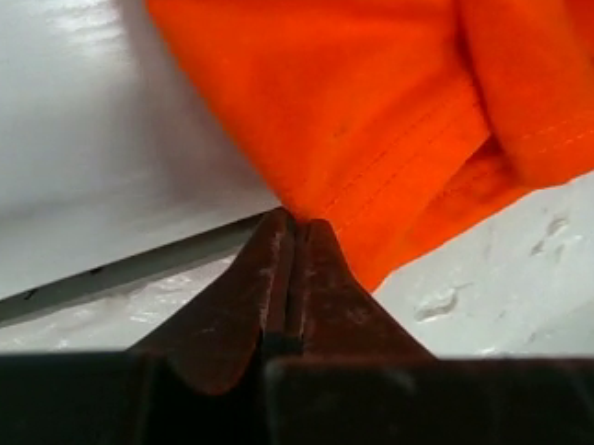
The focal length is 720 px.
Pick the farther one: point (381,70) or point (63,444).
point (381,70)
Give the depth of point (479,138) relative to the camera. Give it in cm. Just the number.
19.5
In this picture, how far from the camera is point (102,21)? Give it in cm. Just the number.
15.1
What's the z-distance of point (401,32) from the camera? Give it in cm. Just the number.
18.0
